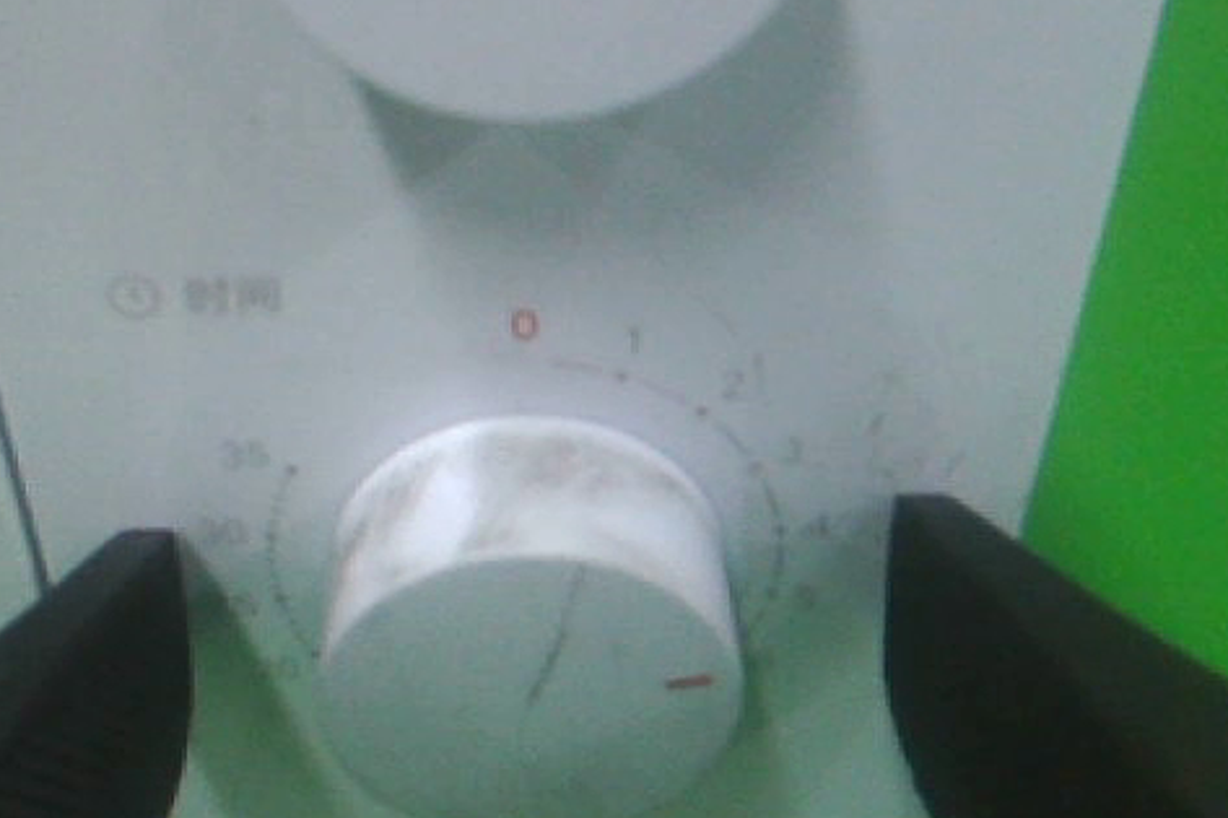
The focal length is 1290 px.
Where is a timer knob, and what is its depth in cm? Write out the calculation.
Position in the image: (533, 676)
Opposite edges: (325, 628), (733, 628)
Span in the image = 733 - 325 = 408 px
Real span ~ 3.4 cm
Distance from the camera = focal length * real span / span in the image = 1290 * 3.4 / 408 = 10.8 cm
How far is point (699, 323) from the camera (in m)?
0.110
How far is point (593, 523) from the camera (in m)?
0.106
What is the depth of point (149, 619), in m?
0.106
